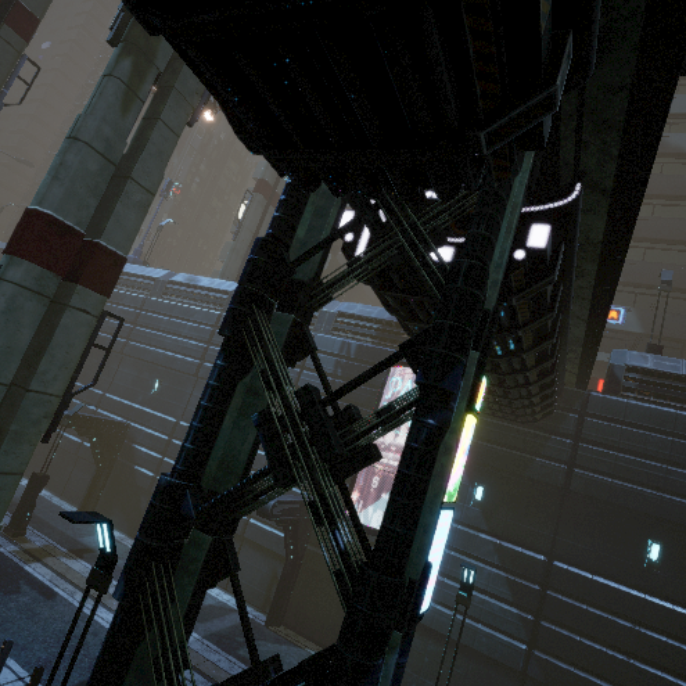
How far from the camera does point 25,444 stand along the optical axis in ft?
34.0

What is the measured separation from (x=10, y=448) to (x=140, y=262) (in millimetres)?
23735

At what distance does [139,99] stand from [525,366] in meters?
11.0

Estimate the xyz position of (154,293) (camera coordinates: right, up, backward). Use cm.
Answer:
(-1123, 297, -2775)

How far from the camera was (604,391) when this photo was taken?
51.2 feet

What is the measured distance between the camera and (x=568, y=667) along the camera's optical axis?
13231mm

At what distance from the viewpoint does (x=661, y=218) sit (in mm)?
25272

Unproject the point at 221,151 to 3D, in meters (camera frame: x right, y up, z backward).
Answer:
(-16.13, 25.66, -61.67)

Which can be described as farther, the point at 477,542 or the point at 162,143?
the point at 477,542

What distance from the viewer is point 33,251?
32.0 ft

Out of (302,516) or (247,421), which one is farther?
(302,516)

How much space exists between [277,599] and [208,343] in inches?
508

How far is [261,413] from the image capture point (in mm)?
4851

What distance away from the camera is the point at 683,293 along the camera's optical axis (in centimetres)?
2376

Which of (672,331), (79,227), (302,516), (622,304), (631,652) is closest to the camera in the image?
(79,227)

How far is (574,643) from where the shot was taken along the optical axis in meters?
13.3

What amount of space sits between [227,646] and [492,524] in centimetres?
994

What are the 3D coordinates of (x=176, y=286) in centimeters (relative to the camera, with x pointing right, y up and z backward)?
(-974, 334, -2722)

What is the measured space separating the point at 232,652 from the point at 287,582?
11.0ft

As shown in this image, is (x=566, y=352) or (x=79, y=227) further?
(x=566, y=352)

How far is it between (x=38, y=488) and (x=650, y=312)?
31.2 metres

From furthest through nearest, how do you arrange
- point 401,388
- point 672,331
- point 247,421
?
point 672,331 → point 401,388 → point 247,421

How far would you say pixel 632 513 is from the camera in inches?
548
